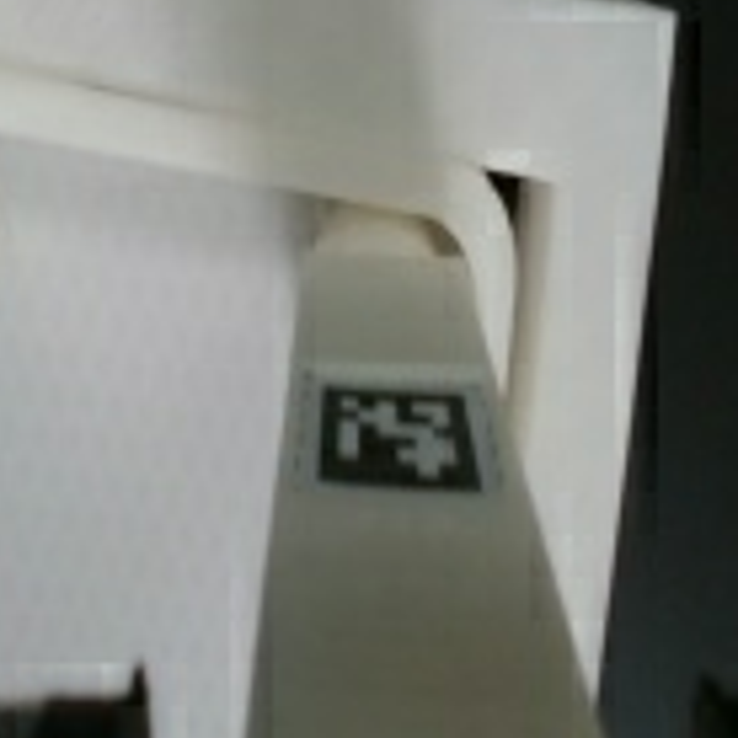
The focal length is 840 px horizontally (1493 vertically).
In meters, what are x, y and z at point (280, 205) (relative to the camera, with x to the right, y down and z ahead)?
(-0.020, -0.020, 0.186)

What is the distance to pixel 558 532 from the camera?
0.173m

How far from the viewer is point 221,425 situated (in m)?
0.194

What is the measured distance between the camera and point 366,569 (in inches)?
3.59

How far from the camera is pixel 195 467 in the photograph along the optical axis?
19.6 cm

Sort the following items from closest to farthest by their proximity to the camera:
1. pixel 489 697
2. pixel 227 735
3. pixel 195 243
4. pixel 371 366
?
1. pixel 489 697
2. pixel 371 366
3. pixel 195 243
4. pixel 227 735

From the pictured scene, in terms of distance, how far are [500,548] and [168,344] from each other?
4.48 inches

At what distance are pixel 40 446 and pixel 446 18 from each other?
10.8 centimetres

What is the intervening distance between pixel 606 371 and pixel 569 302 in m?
0.011

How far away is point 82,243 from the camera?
0.610ft

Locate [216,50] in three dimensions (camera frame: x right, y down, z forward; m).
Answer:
(-0.028, -0.033, 0.155)

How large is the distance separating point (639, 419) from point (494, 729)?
13.5 cm

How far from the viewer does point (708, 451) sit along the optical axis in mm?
201

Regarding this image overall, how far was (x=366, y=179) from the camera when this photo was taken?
0.162 m

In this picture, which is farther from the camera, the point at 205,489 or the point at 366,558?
the point at 205,489

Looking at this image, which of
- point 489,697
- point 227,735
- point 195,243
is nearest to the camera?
point 489,697

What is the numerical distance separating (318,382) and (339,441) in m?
0.014

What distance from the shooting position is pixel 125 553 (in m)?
0.199

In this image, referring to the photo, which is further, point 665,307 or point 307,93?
point 665,307

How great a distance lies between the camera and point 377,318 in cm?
14.2

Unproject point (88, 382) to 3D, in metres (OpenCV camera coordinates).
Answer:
(-0.064, 0.002, 0.192)

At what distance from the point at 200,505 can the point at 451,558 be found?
0.378 feet
